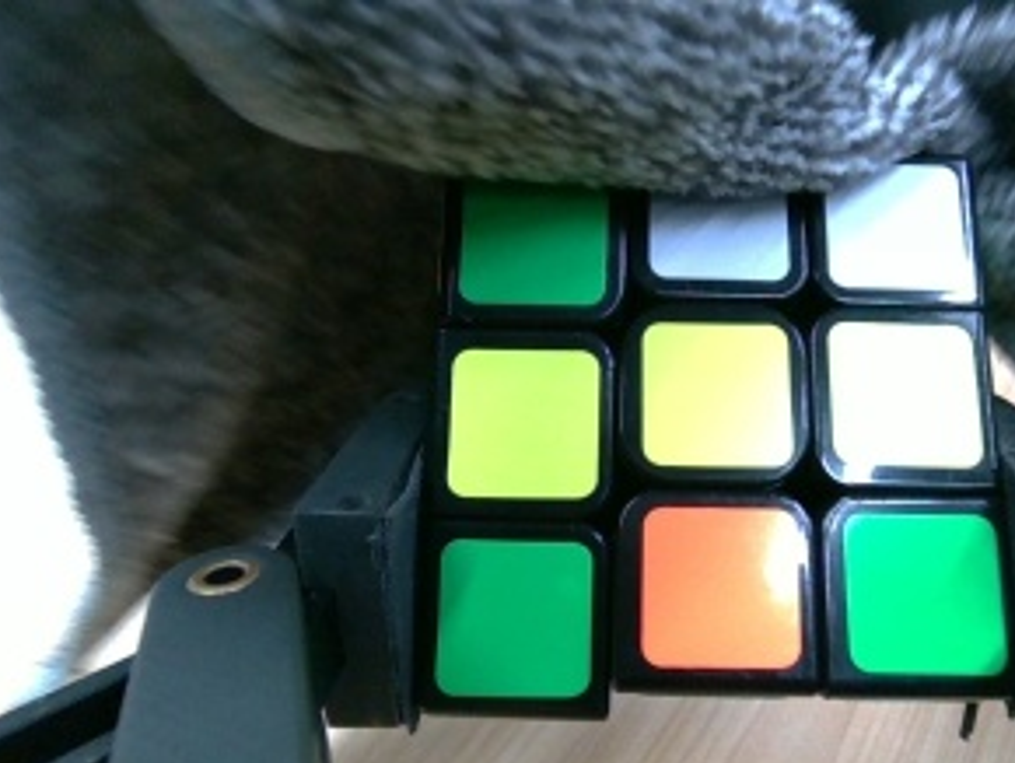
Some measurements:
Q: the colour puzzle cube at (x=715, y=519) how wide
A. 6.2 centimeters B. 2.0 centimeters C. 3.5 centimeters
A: A.
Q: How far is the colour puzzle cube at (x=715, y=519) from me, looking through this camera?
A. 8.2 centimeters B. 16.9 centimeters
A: A.
